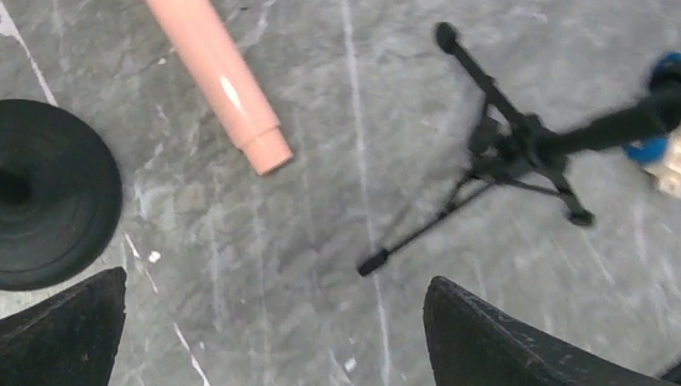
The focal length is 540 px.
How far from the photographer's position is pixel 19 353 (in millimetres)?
85

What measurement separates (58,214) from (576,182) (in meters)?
0.357

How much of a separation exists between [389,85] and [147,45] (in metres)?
0.162

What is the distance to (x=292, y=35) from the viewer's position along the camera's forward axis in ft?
1.174

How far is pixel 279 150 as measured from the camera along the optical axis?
321 millimetres

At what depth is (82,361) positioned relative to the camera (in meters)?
0.112

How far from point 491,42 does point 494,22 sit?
1.6cm

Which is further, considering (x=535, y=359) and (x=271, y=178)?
(x=271, y=178)

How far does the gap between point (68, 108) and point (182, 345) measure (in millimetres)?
159

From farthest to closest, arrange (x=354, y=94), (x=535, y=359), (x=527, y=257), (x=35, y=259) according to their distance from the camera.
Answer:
(x=527, y=257) → (x=354, y=94) → (x=35, y=259) → (x=535, y=359)

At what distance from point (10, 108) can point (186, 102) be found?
9.9cm

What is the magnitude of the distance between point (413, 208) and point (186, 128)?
16.0cm

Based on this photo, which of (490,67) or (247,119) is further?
(490,67)

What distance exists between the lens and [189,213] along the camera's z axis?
1.063 feet

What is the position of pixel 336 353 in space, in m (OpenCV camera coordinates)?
(-0.003, 0.104, 0.342)

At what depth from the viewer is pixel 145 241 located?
1.029 feet

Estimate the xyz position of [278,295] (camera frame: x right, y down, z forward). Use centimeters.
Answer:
(-4.0, 6.5, 33.5)

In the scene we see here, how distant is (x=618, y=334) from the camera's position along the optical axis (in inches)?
16.09

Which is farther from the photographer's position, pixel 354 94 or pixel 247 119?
pixel 354 94

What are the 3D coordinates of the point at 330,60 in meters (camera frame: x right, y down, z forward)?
(-0.008, -0.089, 0.364)

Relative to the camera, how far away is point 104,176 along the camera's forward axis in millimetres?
300

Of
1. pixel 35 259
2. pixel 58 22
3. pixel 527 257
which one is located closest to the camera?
pixel 35 259

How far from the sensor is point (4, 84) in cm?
30.0
